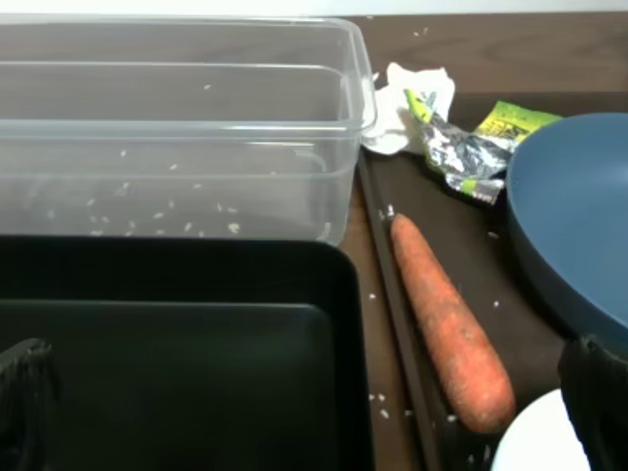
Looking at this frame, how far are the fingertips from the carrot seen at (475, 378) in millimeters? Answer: 160
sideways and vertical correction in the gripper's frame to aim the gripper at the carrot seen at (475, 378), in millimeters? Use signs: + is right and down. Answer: [70, 106]
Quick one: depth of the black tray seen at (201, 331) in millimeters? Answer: 271
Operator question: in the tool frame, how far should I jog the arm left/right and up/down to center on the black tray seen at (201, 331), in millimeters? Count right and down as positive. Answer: [-56, 117]
